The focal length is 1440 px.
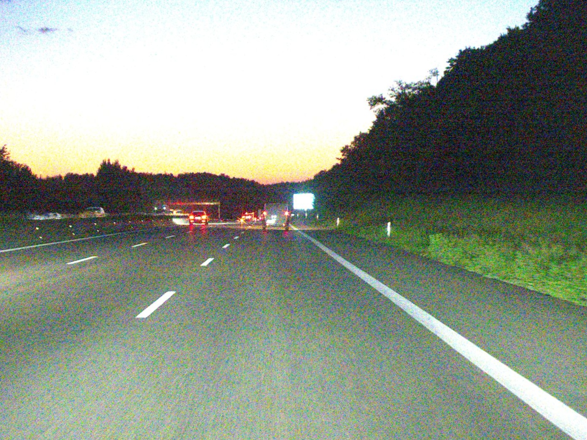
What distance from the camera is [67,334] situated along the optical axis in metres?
17.0

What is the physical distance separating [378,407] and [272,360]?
3.51 meters

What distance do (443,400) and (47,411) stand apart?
10.5 feet

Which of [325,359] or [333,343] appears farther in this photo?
[333,343]

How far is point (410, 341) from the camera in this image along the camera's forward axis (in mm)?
16648

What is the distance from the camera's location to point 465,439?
9.64m

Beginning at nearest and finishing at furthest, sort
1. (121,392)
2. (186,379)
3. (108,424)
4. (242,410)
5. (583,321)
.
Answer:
1. (108,424)
2. (242,410)
3. (121,392)
4. (186,379)
5. (583,321)

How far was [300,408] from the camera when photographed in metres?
11.0

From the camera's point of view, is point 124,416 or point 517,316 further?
point 517,316

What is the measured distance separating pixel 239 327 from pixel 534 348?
4073mm

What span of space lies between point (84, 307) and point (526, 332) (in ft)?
22.5

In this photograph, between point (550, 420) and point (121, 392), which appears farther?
point (121, 392)

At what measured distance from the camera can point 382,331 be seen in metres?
17.9

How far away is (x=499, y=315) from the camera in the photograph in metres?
20.8

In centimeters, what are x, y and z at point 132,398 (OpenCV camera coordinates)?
(-127, 141, 1142)

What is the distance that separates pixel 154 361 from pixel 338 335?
3.59 m

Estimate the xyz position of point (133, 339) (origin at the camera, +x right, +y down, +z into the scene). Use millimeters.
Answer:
(-1829, 1355, 16530)

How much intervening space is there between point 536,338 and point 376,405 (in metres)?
6.67

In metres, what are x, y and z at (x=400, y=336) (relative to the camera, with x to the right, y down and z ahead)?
(1.29, 1.39, 17.46)

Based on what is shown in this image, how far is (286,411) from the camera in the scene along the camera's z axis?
10.8 meters

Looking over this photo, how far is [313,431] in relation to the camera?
9.84 meters

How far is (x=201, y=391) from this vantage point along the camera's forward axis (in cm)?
1195

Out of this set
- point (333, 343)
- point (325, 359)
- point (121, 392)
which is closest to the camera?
point (121, 392)
